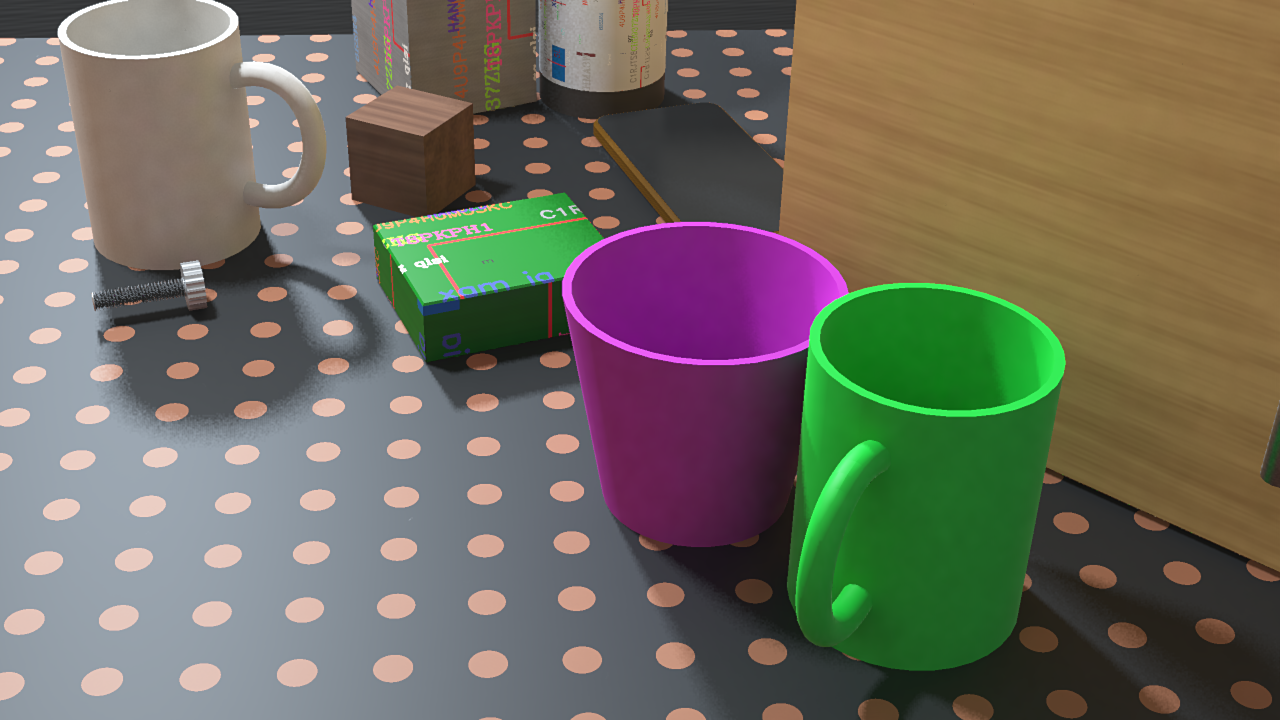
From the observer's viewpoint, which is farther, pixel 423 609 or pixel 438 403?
pixel 438 403

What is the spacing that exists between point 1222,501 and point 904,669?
0.417ft

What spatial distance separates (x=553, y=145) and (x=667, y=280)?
0.250m

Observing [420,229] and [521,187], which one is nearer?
[420,229]

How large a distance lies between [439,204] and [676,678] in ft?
1.030

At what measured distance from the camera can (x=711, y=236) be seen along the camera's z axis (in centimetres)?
56.8

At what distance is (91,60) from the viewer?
0.647 metres

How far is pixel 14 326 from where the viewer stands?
65.3cm

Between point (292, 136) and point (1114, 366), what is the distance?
429 millimetres

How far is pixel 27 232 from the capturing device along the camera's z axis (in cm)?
71.8

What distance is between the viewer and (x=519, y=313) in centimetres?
64.2

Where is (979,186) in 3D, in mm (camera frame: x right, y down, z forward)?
(113, -58, 555)

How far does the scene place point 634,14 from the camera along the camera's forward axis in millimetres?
806

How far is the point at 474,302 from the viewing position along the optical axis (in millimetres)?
631

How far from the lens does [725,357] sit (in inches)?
22.96

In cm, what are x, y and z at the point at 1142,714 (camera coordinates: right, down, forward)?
(14.7, 10.3, 48.5)

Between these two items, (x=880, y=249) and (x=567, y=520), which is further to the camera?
(x=880, y=249)
